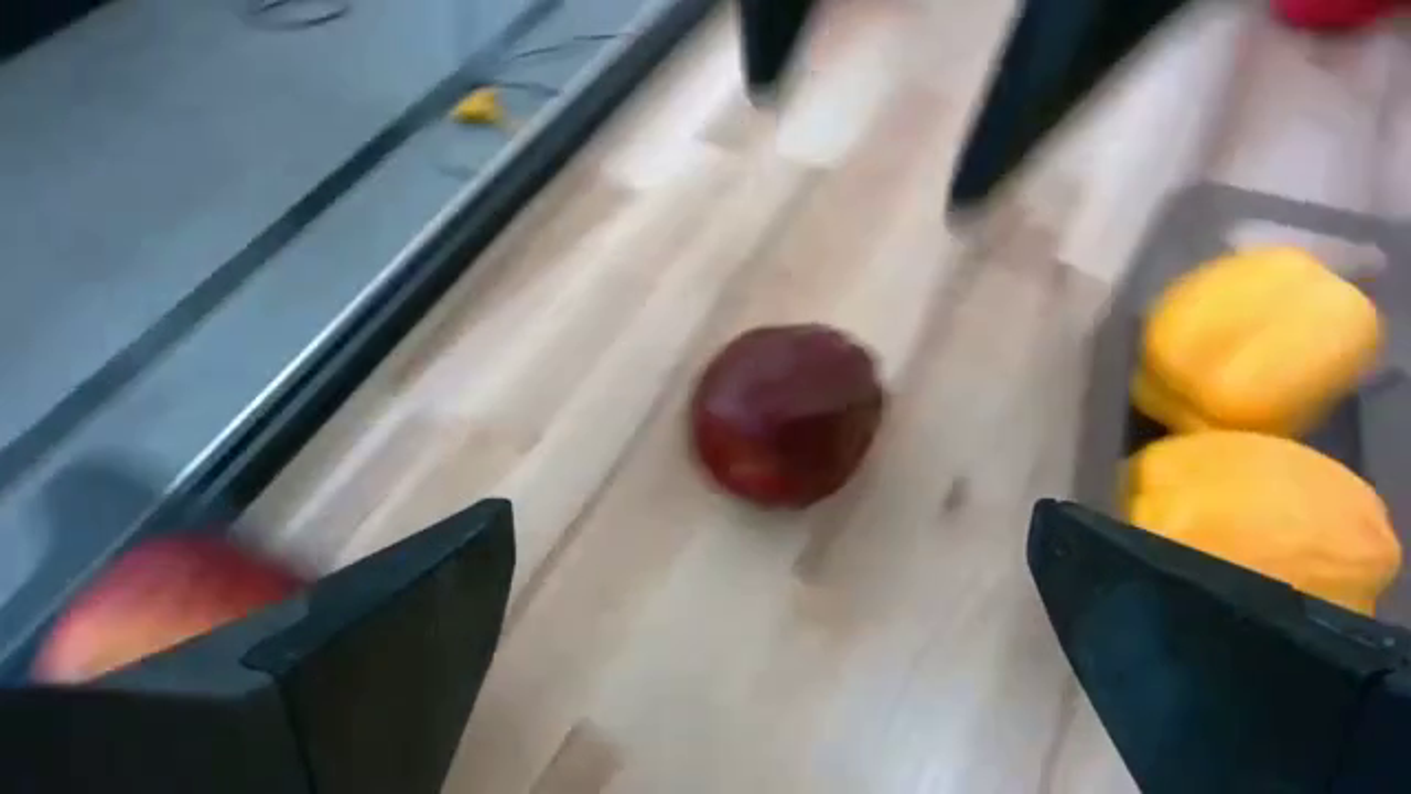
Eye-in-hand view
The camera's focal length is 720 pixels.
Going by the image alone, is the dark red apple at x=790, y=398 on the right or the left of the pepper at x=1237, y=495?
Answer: left
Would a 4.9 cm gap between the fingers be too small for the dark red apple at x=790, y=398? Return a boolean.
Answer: true
